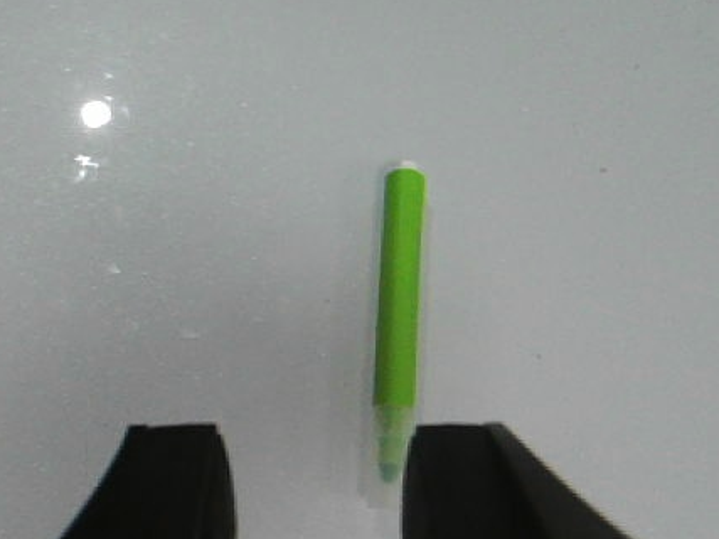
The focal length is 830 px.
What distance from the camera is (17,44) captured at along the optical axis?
1.156 ft

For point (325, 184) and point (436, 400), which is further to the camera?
point (325, 184)

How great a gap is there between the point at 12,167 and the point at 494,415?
0.217 meters

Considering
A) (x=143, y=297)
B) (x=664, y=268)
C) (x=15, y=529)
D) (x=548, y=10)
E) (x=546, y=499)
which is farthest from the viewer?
(x=548, y=10)

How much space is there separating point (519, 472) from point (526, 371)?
23.2 cm

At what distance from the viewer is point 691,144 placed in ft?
1.187

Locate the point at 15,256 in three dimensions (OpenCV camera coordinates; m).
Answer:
(-0.137, -0.005, 0.323)

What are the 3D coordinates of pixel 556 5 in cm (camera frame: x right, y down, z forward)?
(8.7, -11.7, 37.9)

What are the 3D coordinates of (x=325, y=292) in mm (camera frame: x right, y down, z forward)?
(-13, 9, 329)

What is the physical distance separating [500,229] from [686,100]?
102 mm

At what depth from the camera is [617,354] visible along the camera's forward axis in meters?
0.330

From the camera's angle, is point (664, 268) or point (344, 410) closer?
point (344, 410)

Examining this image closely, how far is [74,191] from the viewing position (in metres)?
0.333

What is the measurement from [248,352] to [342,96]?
11.9 cm

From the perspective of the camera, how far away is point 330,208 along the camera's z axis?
0.340 metres

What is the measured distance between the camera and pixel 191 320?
320mm

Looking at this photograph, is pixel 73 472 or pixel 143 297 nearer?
pixel 73 472

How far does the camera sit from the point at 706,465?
0.319 meters

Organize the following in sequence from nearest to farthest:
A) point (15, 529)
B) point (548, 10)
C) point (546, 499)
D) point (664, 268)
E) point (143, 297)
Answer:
point (546, 499)
point (15, 529)
point (143, 297)
point (664, 268)
point (548, 10)

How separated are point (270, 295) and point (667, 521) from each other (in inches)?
6.60

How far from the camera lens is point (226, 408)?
311mm

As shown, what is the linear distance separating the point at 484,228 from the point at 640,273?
0.064m

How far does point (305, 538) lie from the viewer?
29.9 cm
